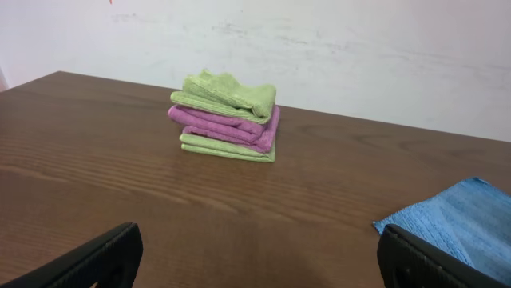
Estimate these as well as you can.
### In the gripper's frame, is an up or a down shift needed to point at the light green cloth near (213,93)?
Down.

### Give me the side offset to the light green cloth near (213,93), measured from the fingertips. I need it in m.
Left: 0.07 metres.

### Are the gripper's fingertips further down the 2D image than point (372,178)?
Yep.

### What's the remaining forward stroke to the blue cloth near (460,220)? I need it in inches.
8 inches.

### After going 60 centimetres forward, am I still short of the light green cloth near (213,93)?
Nope.

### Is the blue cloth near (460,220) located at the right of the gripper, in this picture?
Yep.

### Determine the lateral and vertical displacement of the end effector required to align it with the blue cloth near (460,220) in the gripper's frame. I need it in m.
Right: 0.28 metres and down: 0.18 metres.

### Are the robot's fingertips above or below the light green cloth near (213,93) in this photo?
Below.

